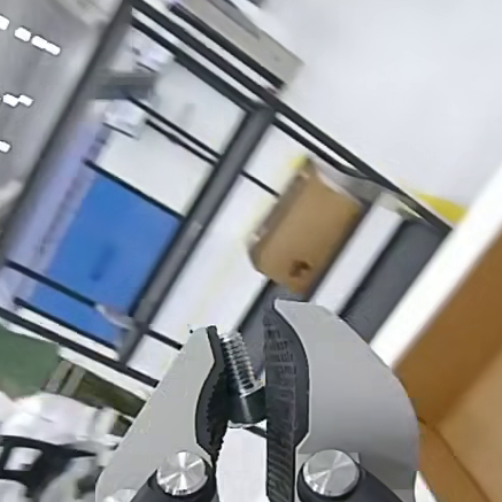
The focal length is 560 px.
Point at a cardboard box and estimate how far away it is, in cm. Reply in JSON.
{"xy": [311, 222], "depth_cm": 128.0}
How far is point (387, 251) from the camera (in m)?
1.35
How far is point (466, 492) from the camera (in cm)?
38.7
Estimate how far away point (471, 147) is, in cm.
176.9
